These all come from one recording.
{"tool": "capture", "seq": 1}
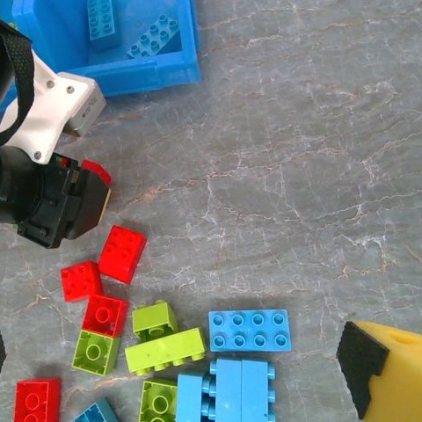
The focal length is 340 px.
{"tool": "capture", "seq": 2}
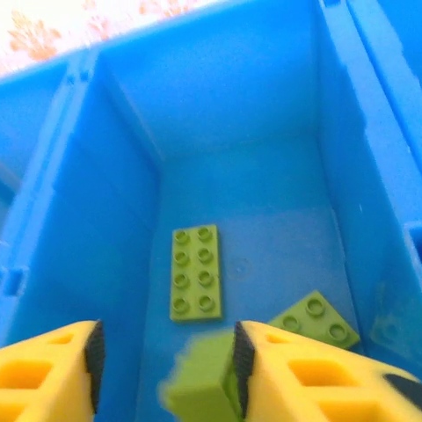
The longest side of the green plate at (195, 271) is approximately 63 mm.
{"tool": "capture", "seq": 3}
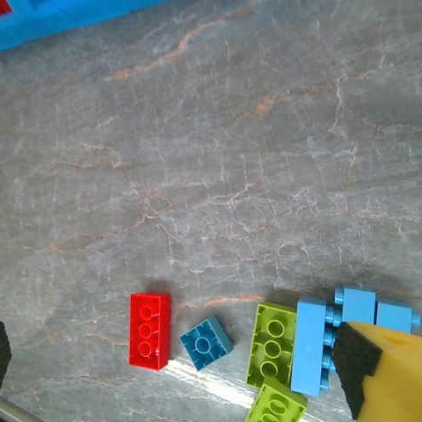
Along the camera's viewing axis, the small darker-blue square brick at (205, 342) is 291 mm out.
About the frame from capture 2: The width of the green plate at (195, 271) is 31 mm.
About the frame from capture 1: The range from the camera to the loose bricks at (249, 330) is 277 mm.
